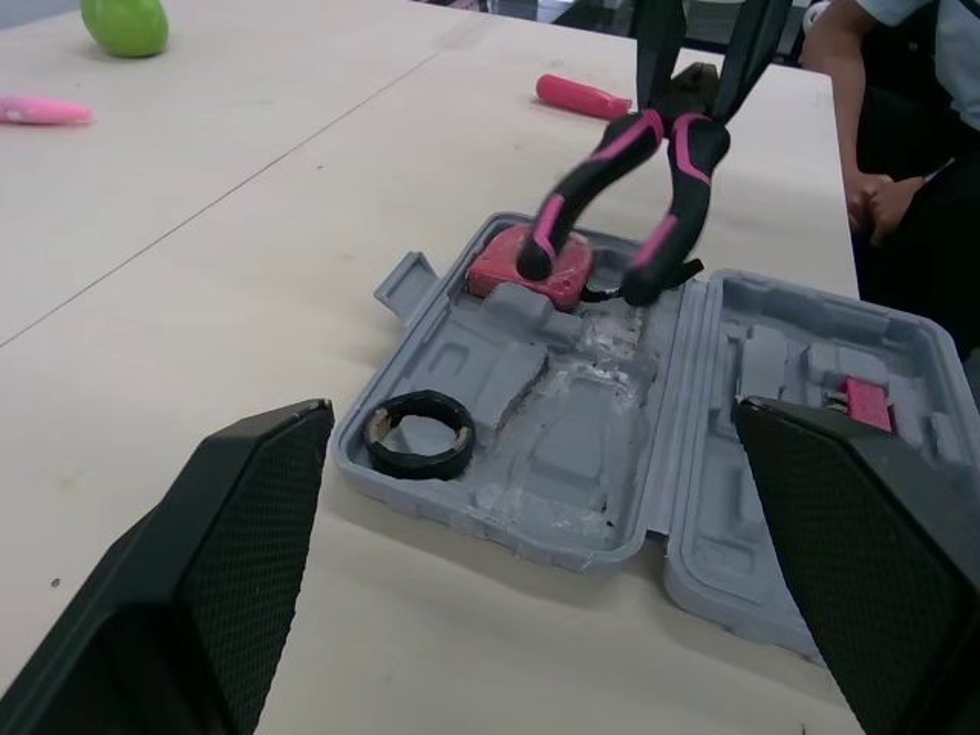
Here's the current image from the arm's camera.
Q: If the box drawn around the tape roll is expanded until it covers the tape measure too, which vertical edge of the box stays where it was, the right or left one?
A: left
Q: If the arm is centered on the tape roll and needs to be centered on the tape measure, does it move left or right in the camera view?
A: right
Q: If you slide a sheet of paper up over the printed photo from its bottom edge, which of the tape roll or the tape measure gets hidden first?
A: the tape roll
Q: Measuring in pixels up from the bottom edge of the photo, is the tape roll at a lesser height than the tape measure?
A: yes
